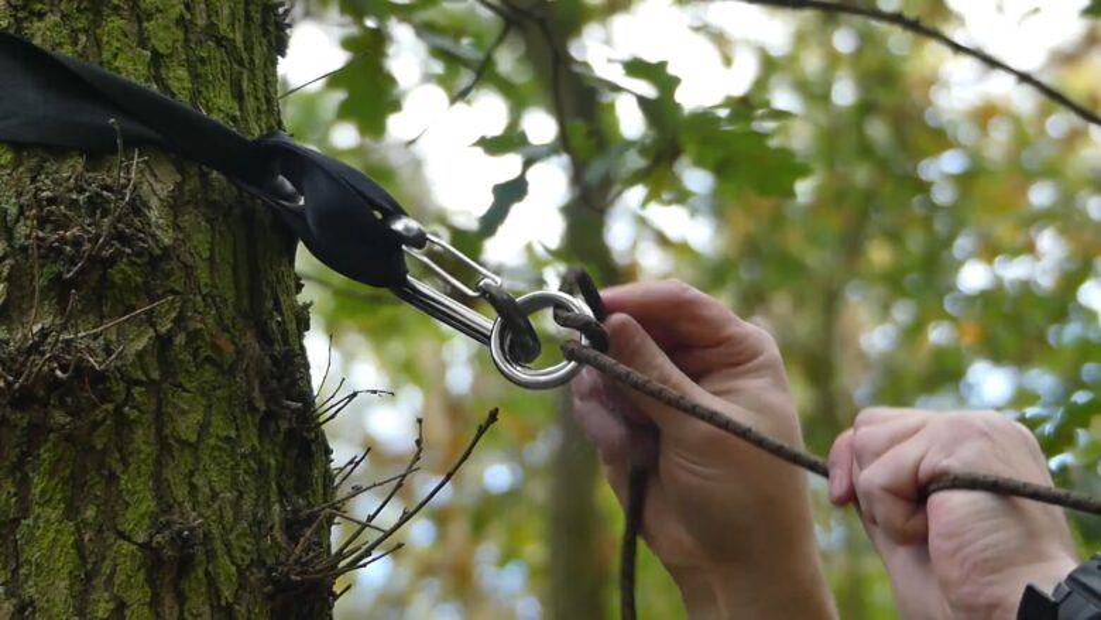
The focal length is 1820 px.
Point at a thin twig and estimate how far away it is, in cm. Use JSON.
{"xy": [431, 493], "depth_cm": 75.1}
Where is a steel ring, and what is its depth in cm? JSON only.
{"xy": [524, 370], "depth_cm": 82.1}
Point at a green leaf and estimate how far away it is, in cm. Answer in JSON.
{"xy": [367, 84], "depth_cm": 127.0}
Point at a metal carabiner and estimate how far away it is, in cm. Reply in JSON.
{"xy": [477, 321], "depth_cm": 82.7}
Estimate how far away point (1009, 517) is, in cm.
80.0
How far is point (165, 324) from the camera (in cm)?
75.6
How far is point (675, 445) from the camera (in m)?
0.897
